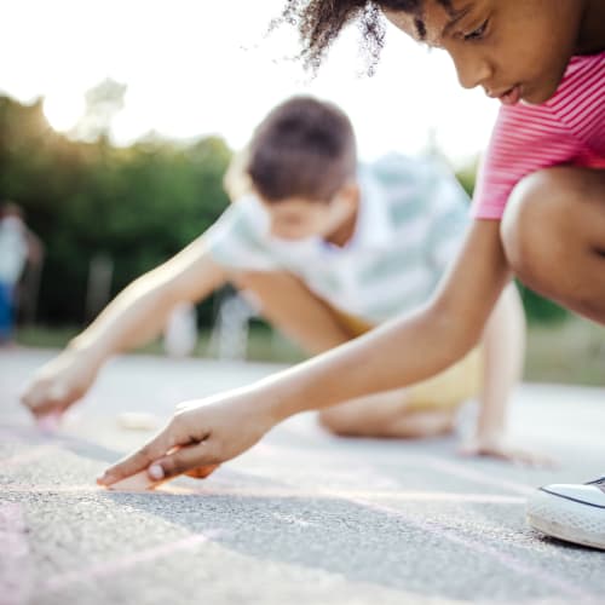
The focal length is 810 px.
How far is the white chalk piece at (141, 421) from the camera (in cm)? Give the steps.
Edges: (116, 421), (160, 422)
Real size ≈ 15.2 cm
Size in the image = √((160 - 116)² + (422 - 421)²) = 44 px
Distance = focal length · real size / size in the image = 810 · 15.2 / 44 = 279.8 cm
